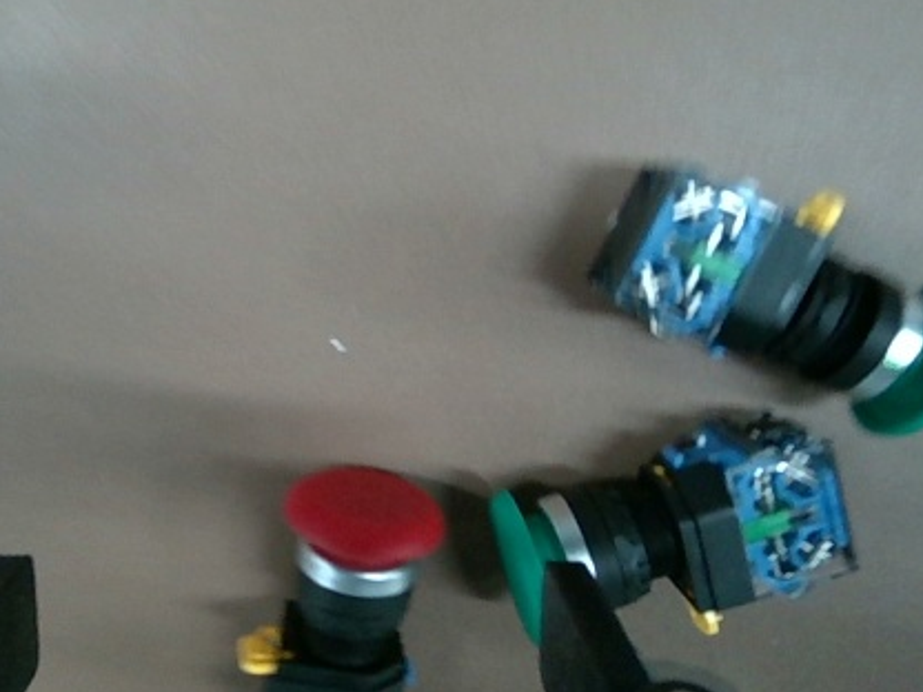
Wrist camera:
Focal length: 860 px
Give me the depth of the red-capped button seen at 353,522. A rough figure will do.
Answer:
Around 8 inches.
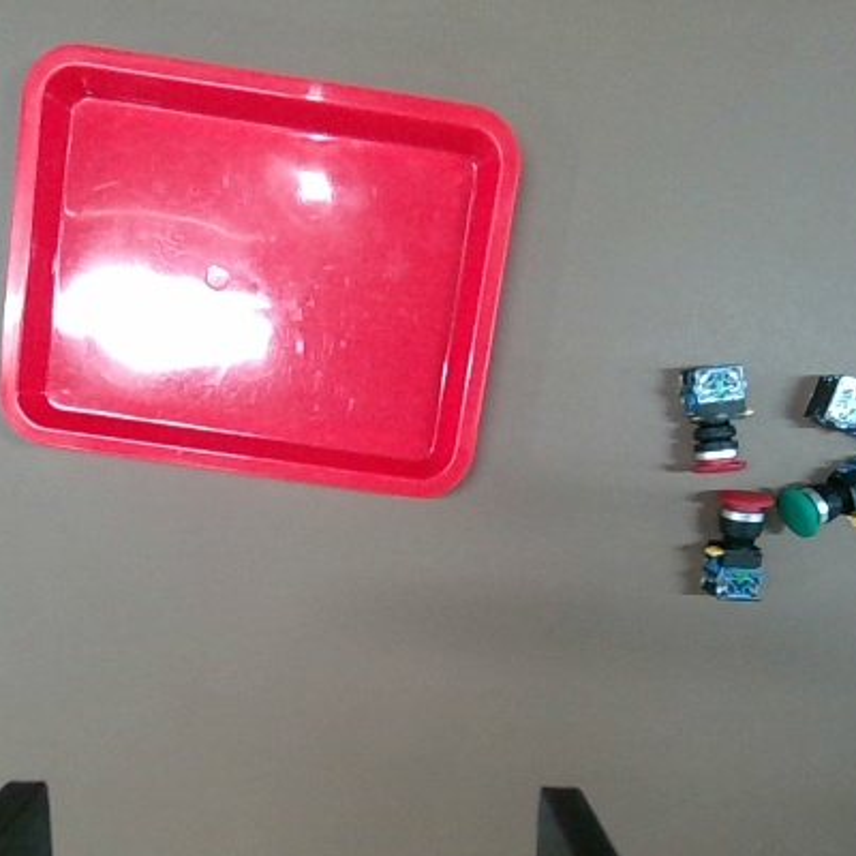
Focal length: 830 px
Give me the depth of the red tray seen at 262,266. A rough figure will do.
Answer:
Around 23 inches.
